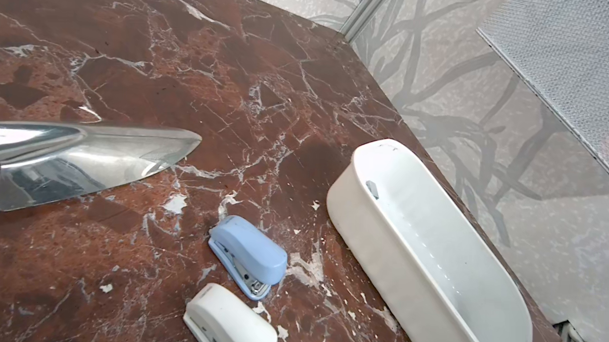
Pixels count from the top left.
Query: Could you tell me the width of the small blue stapler at pixel (x=253, y=259)?
A) 6 cm B) 4 cm
Result: A) 6 cm
Query: what depth is the small blue stapler at pixel (x=253, y=259) at
A) 34 cm B) 24 cm C) 72 cm D) 50 cm
Result: B) 24 cm
Query: Quick check: how far is the polished steel trowel at pixel (x=58, y=160) from the small white stapler at pixel (x=236, y=337)?
A) 15 cm B) 29 cm
Result: A) 15 cm
